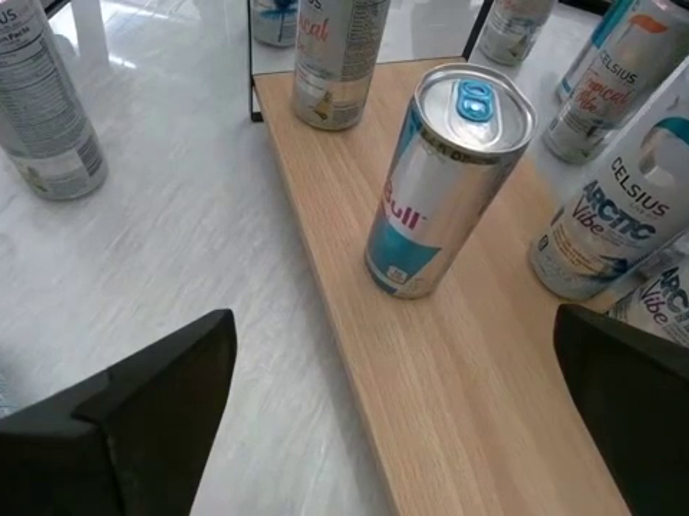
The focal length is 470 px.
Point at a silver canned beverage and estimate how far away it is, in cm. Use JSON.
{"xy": [340, 23], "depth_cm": 26.9}
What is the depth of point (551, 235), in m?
0.286
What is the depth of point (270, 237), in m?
0.350
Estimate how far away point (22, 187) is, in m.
0.341
